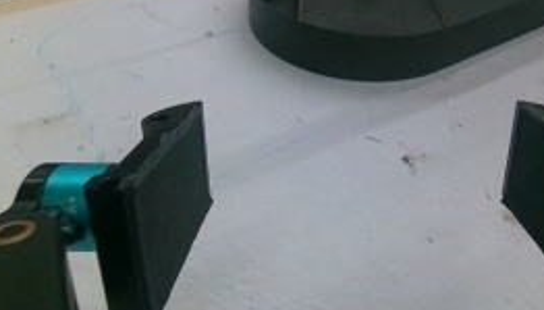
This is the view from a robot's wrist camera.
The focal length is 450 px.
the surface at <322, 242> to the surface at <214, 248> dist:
4 cm
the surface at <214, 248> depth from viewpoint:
18 cm
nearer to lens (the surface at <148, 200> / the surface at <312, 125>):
the surface at <148, 200>
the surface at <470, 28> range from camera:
25 cm
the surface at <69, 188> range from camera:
8 cm
